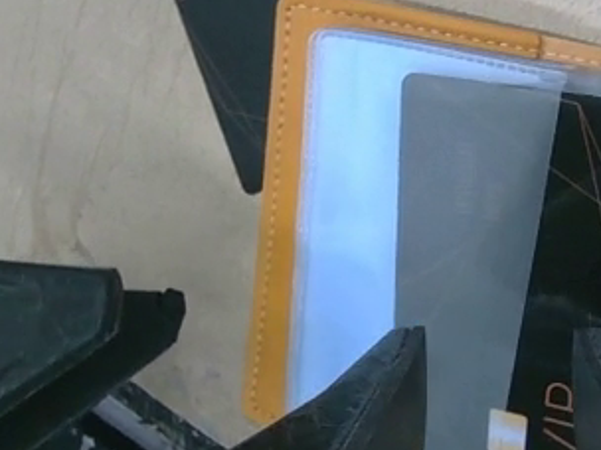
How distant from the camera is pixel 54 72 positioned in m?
0.298

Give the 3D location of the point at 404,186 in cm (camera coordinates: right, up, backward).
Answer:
(2.2, 0.8, -17.7)

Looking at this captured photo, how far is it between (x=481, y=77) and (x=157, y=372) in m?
0.177

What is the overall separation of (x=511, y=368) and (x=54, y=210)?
19.3 cm

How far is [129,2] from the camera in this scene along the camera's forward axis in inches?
10.33

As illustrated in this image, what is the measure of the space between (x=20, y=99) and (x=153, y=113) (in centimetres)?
7.0

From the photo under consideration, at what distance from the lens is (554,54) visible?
0.164 m

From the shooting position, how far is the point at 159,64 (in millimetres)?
260

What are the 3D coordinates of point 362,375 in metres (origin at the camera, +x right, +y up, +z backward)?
(0.009, -0.020, -0.116)

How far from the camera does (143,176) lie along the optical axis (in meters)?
0.279

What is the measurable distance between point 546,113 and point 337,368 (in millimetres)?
79

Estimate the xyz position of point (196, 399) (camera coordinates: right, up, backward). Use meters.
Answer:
(-0.031, -0.055, -0.288)

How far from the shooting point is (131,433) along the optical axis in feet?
1.054

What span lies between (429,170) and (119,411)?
7.46 inches

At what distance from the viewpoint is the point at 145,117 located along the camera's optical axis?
0.888 ft

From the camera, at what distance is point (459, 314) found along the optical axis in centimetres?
17.9

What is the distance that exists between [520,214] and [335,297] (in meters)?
0.050

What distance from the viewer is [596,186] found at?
0.154 m
